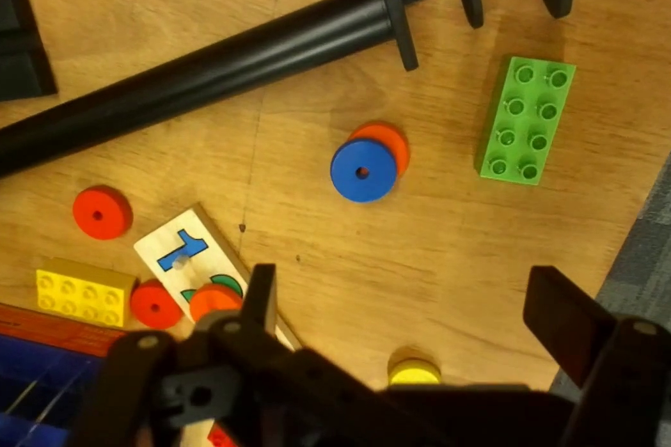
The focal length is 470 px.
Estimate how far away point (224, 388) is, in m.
0.114
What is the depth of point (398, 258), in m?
0.302
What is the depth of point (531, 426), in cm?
8.6
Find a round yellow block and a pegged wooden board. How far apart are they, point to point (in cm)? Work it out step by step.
Round yellow block: pixel (414, 371), depth: about 32.1 cm
Pegged wooden board: pixel (187, 241), depth: about 30.8 cm
Gap in the image plane: about 17.6 cm
Depth gap = 32.1 - 30.8 = 1.3 cm
Distance = sqrt(gap in the image plane^2 + depth gap^2) = sqrt(17.6^2 + 1.3^2) = 17.6 cm
